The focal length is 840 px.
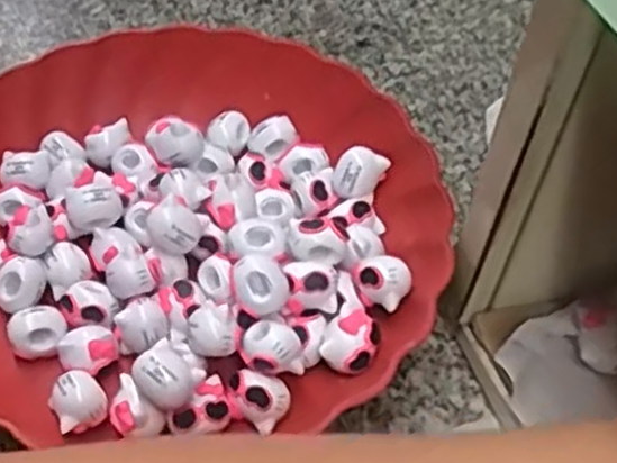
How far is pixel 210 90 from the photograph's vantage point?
45.5cm

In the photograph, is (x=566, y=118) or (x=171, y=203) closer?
(x=566, y=118)

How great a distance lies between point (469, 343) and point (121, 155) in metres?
0.19

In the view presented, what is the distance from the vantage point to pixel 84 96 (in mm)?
437

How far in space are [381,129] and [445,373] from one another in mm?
122

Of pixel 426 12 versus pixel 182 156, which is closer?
pixel 182 156

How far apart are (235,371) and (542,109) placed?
15.5 centimetres

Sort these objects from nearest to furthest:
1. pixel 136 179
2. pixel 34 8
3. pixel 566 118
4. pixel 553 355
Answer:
pixel 566 118 → pixel 553 355 → pixel 136 179 → pixel 34 8

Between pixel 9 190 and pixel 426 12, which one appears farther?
pixel 426 12

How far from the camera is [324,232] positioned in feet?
1.21

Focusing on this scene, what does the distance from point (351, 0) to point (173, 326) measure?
0.30 metres

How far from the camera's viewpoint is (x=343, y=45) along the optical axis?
538 mm

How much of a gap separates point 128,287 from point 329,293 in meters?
0.09

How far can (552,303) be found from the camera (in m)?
0.38

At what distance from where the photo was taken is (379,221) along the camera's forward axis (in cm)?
41.1

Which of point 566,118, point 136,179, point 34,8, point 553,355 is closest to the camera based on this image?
point 566,118

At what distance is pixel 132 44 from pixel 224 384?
0.666ft

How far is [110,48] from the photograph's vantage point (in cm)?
44.3

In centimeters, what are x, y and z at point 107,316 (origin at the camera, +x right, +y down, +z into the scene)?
(-8.8, 3.7, 35.6)

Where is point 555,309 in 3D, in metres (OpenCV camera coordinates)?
(0.103, 0.033, 0.375)

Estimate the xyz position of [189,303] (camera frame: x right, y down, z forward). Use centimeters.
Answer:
(-5.2, 3.2, 36.2)

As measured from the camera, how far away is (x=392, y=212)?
0.41m

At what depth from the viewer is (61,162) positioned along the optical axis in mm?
412
